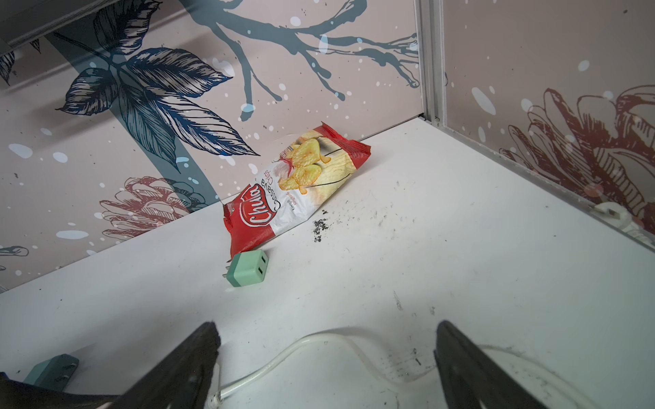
Measured along its longest side, the chips bag at pixel (287,192) is about 10 inches.
In this image, the depth of the green plug at pixel (246,271) is roughly 12 inches.
Measured point to point, the chips bag at pixel (287,192) and the green plug at pixel (246,271) are 5 inches apart.
